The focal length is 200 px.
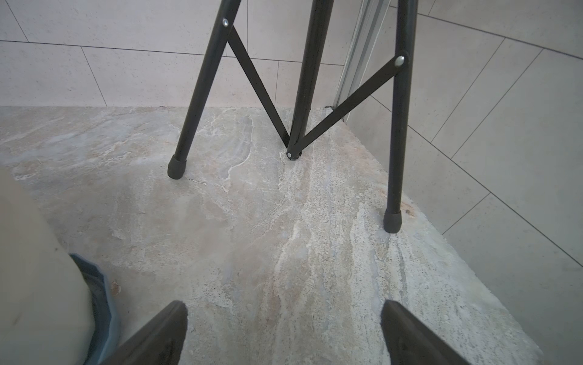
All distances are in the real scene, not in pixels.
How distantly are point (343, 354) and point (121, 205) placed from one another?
0.825ft

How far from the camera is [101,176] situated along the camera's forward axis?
0.245 m

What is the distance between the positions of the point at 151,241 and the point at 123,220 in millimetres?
42

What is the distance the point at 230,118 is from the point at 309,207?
0.741 feet

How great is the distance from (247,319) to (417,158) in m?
0.331

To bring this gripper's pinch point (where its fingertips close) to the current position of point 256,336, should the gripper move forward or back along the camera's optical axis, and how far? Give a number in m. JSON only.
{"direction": "forward", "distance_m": 0.060}

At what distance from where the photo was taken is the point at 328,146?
342mm

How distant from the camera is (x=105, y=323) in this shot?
0.141 metres

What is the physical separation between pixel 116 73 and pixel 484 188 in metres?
0.560

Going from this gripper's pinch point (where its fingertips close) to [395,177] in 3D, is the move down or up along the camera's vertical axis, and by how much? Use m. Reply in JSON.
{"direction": "up", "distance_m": 0.065}

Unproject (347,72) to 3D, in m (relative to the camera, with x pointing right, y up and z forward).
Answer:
(0.137, 0.240, 0.434)

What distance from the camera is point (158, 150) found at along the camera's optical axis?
0.291 meters

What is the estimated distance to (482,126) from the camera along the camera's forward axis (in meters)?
0.247

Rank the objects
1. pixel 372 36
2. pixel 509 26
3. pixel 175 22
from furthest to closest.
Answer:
pixel 372 36, pixel 175 22, pixel 509 26

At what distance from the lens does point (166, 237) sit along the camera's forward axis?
0.202 m

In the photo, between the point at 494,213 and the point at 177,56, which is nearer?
the point at 494,213

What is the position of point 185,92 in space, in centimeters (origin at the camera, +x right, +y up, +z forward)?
(-18.2, 17.6, 38.2)

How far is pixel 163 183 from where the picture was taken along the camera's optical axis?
249 millimetres

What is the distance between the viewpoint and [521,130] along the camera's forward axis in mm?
217

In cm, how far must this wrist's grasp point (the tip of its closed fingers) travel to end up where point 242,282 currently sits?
9.7

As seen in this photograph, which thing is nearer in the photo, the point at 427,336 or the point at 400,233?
the point at 427,336

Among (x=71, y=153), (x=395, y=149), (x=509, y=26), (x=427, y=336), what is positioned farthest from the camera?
(x=71, y=153)

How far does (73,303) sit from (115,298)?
4.9 centimetres

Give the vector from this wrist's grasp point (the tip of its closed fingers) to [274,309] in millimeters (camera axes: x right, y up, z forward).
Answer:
(-7, -39, 75)

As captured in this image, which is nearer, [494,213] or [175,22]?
[494,213]

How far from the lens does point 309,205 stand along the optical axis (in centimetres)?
25.2

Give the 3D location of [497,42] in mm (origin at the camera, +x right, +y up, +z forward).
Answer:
(239, 157, 227)
